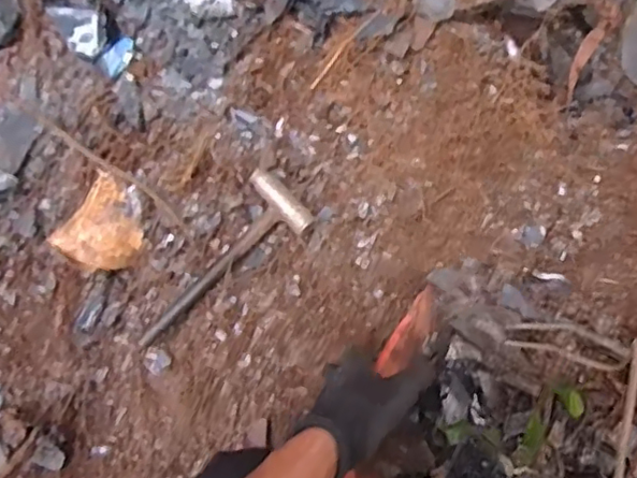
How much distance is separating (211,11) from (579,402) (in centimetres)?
55.6

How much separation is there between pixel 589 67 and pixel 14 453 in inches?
29.99

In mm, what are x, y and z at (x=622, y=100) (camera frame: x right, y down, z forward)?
(360, -163, 759)

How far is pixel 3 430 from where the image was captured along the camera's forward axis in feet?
2.451

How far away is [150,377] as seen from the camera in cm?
75.6

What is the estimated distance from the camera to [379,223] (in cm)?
70.2

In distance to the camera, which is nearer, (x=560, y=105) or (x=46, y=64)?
(x=560, y=105)

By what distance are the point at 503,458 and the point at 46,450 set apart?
1.647 ft

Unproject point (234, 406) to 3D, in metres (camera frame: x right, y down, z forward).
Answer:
(-0.089, 0.183, 0.710)

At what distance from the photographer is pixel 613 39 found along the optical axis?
2.468 feet

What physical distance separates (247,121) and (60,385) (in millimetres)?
371

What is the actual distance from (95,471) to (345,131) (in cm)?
47.3

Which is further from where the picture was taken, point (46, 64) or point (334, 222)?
point (46, 64)

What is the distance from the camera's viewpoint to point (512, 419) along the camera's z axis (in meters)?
0.618

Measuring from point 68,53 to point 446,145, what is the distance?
44.4cm

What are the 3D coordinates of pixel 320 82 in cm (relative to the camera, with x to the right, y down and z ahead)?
(0.5, -16.2, 71.0)

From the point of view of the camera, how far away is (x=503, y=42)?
27.42 inches

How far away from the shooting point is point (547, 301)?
697 millimetres

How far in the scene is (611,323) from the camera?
68.2 cm

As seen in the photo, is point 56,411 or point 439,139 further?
point 56,411

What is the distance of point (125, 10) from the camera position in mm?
794
